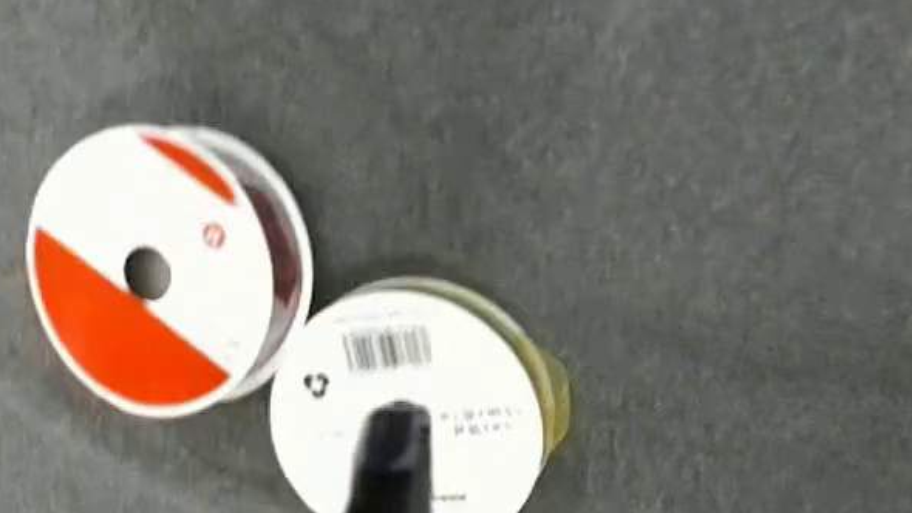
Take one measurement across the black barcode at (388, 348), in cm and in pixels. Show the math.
True span ≈ 3.0 cm
Opposite edges: (346, 354), (430, 343)
Apparent span = √((430 − 346)² + (354 − 343)²) = 85 px
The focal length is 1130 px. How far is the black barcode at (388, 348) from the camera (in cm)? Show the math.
Depth = focal length × true span / apparent span = 1130 × 3.0 / 85 = 39.9 cm
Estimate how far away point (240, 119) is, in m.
0.399
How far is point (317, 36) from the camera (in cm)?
38.6
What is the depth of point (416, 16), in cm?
37.9
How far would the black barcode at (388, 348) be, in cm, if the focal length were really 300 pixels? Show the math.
Depth = focal length × true span / apparent span = 300 × 3.0 / 85 = 10.6 cm
